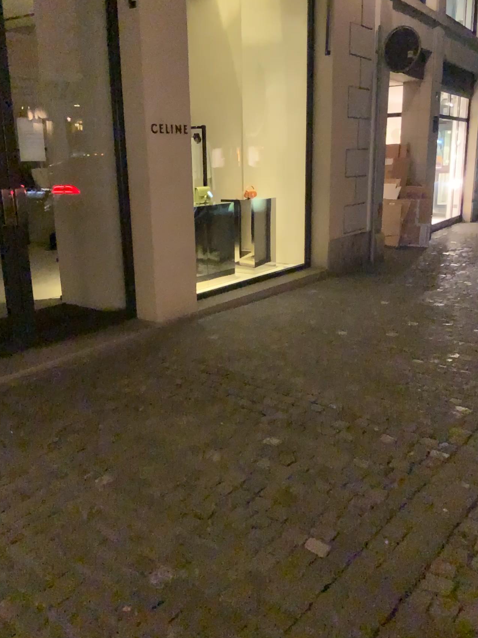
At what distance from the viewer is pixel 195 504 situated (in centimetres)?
265

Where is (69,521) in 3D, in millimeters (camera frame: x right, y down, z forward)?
(-714, 849, 2506)

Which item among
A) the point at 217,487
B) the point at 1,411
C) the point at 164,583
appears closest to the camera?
the point at 164,583

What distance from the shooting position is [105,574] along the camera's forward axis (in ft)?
7.21

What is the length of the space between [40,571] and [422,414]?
2312 millimetres

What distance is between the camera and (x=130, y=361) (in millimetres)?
4398

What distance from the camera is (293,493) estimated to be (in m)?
2.75

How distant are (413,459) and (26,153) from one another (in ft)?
11.1

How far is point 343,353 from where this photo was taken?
4.62 metres

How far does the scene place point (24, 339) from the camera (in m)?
4.40

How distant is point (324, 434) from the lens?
332cm

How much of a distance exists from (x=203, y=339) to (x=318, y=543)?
2.72 m

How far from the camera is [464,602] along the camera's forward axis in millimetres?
2047

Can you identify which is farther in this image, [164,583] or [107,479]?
[107,479]

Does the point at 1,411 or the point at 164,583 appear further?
the point at 1,411

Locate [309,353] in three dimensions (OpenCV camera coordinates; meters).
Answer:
(0.55, 0.26, 4.61)

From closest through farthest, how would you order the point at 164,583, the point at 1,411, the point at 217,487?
the point at 164,583 < the point at 217,487 < the point at 1,411

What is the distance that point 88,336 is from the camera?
4794 mm

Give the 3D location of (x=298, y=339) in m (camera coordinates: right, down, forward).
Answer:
(0.50, 0.17, 4.95)

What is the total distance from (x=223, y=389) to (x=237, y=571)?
177 centimetres

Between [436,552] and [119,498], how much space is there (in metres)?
1.35

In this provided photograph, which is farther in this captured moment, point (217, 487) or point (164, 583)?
point (217, 487)

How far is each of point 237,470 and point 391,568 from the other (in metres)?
0.92
